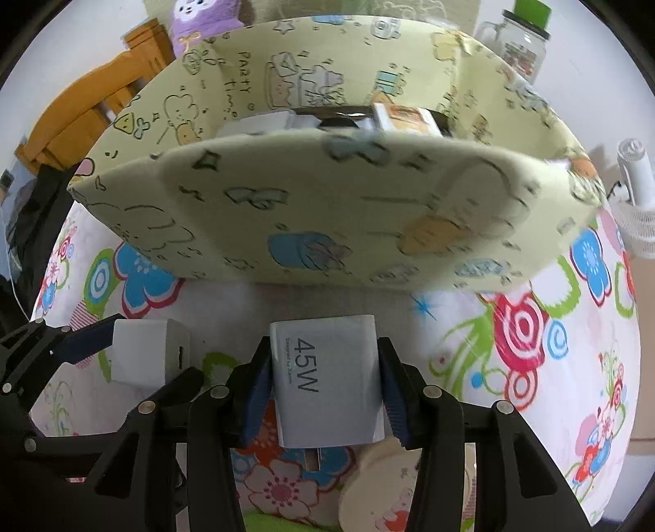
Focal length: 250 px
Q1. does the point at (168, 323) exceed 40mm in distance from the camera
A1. Yep

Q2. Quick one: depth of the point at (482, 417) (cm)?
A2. 6.2cm

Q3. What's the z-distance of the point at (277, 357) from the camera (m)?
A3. 0.094m

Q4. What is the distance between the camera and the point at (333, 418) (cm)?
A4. 8.4cm

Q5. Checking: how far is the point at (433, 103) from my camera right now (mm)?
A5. 142mm

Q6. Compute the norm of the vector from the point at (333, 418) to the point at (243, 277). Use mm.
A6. 74mm

